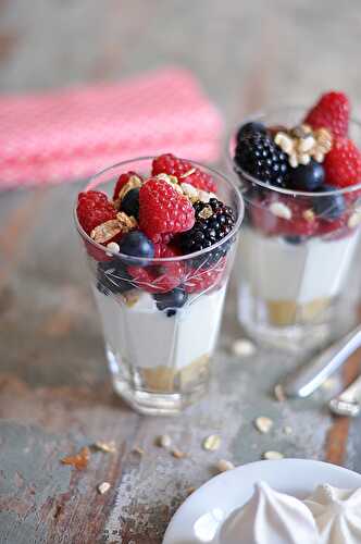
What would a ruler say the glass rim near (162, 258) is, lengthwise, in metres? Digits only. 0.070
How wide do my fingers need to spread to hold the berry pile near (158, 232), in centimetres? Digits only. 6.7
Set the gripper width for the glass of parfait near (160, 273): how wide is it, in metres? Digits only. 0.060
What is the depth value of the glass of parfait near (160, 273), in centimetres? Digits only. 44.8
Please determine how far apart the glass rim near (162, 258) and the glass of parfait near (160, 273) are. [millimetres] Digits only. 7
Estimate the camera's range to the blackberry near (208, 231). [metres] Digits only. 0.453
